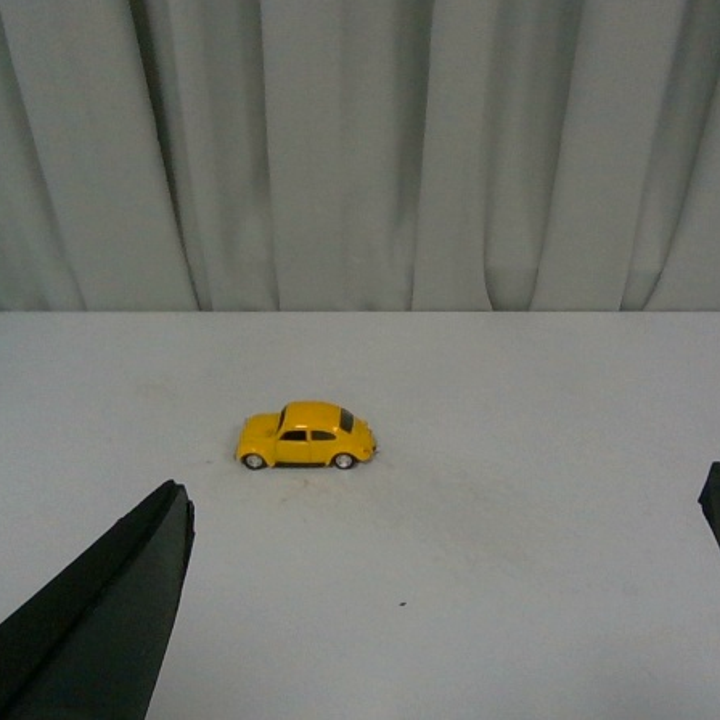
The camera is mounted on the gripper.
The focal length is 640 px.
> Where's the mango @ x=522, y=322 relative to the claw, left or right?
no mango visible
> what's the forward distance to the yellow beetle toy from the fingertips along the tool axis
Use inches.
approximately 11.5 inches
